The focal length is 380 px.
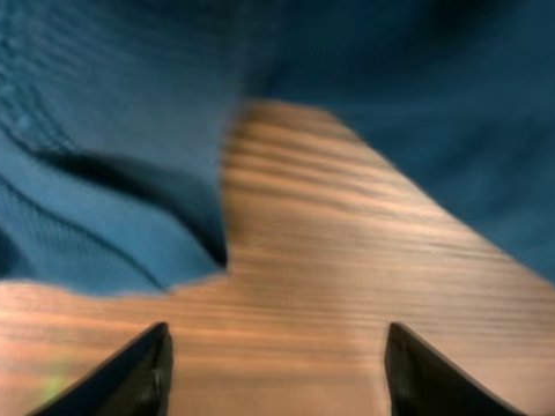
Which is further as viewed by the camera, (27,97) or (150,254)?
(150,254)

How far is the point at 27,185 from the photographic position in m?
0.10

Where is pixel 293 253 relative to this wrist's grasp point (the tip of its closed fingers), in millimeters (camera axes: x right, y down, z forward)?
(5, -18, 40)

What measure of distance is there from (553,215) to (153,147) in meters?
0.14

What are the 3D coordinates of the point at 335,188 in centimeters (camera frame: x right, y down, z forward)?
(1.8, -0.6, 11.8)

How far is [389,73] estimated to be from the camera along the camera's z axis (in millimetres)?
95

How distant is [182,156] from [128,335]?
0.09 meters

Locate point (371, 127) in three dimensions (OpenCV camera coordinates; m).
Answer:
(0.026, -0.023, 0.105)

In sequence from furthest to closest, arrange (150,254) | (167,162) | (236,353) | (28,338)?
(236,353)
(28,338)
(150,254)
(167,162)

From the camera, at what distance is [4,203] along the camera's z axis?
10.7 cm

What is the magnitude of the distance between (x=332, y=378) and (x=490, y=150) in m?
0.15

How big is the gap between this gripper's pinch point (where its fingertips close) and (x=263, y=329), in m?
0.07

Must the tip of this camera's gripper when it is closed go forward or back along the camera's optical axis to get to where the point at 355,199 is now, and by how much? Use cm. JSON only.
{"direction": "forward", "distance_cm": 2.6}

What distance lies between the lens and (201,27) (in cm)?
8.3

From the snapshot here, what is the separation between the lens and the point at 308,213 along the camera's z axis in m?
0.12

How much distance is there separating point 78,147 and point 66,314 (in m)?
0.08

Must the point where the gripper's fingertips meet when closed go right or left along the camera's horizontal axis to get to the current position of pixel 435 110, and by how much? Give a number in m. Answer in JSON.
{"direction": "right", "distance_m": 0.044}

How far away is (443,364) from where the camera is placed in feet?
0.23

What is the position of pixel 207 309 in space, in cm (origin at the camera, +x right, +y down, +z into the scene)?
(-2.8, 4.0, 15.0)

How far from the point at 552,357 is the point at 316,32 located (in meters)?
0.25

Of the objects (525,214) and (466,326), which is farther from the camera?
(466,326)

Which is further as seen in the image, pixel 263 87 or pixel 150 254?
pixel 150 254

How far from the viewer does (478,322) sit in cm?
18.4

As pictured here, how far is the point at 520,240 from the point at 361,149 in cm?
8.7

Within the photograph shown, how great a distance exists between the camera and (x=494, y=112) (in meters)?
0.11

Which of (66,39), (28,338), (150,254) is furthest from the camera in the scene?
(28,338)

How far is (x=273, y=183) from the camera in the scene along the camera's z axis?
0.371ft
